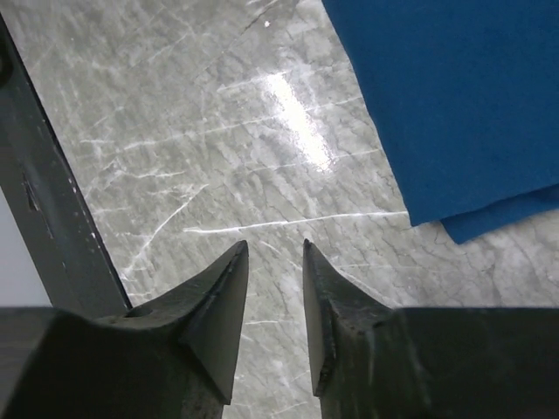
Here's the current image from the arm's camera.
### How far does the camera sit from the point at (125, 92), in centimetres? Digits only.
30.6

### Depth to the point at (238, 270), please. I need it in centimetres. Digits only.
11.5

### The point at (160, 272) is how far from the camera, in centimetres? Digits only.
31.3

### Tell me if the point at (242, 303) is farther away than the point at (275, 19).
No.

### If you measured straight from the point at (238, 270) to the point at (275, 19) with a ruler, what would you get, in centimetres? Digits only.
19.1

